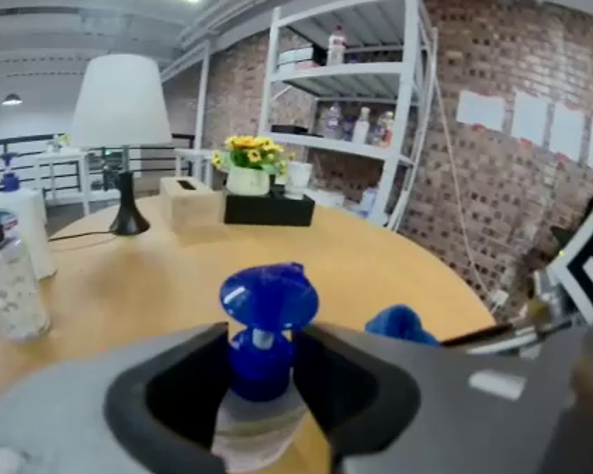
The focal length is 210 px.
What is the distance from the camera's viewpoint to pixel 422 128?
1241 mm

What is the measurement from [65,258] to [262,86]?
98.53 inches

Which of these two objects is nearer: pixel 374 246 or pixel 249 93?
pixel 374 246

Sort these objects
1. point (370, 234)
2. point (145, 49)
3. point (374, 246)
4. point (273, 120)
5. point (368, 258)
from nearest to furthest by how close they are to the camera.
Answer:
point (368, 258) → point (374, 246) → point (370, 234) → point (273, 120) → point (145, 49)

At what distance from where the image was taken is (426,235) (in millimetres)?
1414

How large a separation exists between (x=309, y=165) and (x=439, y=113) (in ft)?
4.099

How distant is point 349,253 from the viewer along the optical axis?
51.3 centimetres

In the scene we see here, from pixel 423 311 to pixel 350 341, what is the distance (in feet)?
1.174

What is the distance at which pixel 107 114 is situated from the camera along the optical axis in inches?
9.06

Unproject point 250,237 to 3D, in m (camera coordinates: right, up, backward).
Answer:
(-0.107, -0.001, -0.491)

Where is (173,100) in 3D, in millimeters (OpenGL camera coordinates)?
(-2350, 2729, -3227)

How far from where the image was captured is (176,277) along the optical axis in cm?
30.1

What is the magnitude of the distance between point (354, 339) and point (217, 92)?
3.424 m

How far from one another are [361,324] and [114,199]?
3.285 meters

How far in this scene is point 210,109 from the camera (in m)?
2.665

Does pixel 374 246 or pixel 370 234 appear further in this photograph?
pixel 370 234

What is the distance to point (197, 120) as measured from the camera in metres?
2.712

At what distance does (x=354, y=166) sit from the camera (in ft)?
5.388

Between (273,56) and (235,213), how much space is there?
1.346 m

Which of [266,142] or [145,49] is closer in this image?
[266,142]

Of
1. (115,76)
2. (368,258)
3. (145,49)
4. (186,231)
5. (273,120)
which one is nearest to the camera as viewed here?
(115,76)

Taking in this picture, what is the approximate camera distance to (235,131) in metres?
2.426

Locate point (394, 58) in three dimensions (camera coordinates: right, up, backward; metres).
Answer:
(0.775, 1.258, -1.216)
